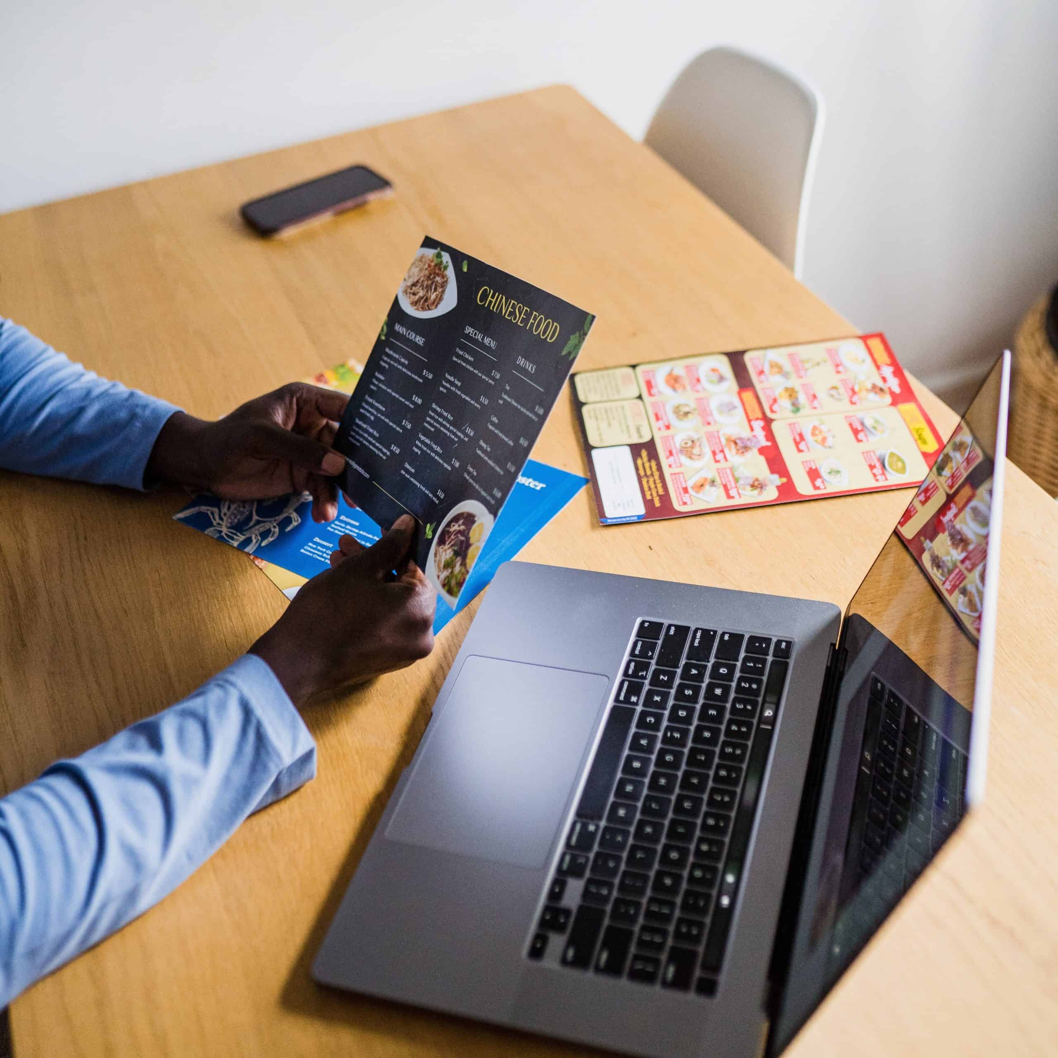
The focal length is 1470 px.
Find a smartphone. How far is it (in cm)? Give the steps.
Location: (314, 199)
Edge pixels: (244, 220), (387, 180)
Size in pixels = sqrt((387 - 244)^2 + (220 - 180)^2) = 148 px
True size: about 14.3 cm
Depth = focal length * true size / size in pixels = 1470 * 14.3 / 148 = 142.0 cm
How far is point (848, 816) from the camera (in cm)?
83.4
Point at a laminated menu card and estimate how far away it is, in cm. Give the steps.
Location: (750, 430)
Edge pixels: (585, 442), (925, 414)
Size in pixels = sqrt((925 - 585)^2 + (442 - 414)^2) = 341 px
True size: about 25.8 cm
Depth = focal length * true size / size in pixels = 1470 * 25.8 / 341 = 111.2 cm
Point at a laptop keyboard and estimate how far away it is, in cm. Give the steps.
Location: (667, 809)
Edge pixels: (616, 975), (724, 632)
Size in pixels = sqrt((724 - 616)^2 + (975 - 632)^2) = 360 px
True size: about 21.1 cm
Depth = focal length * true size / size in pixels = 1470 * 21.1 / 360 = 86.2 cm
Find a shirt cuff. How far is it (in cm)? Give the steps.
Location: (275, 725)
Edge pixels: (246, 654), (299, 785)
Size in pixels = sqrt((299 - 246)^2 + (785 - 654)^2) = 141 px
True size: about 8.7 cm
Depth = focal length * true size / size in pixels = 1470 * 8.7 / 141 = 90.7 cm
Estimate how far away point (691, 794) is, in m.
0.873
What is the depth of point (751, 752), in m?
0.888
